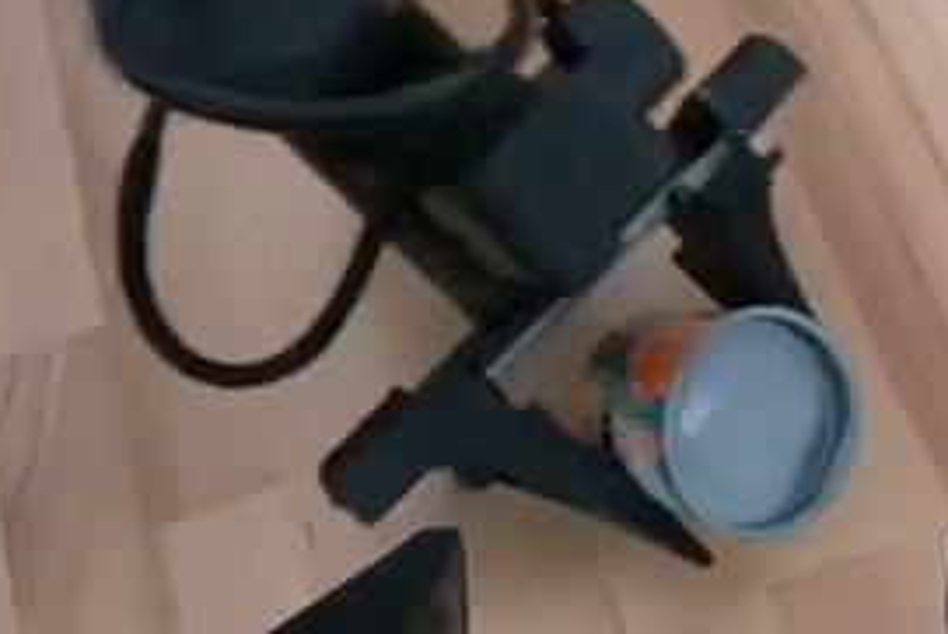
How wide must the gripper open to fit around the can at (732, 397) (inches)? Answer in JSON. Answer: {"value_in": 2.8}
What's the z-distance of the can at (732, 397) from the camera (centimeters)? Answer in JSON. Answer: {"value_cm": 31.1}
